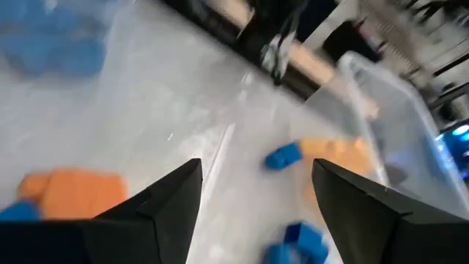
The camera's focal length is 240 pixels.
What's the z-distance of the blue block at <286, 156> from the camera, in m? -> 0.368m
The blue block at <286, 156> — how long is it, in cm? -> 6.1cm
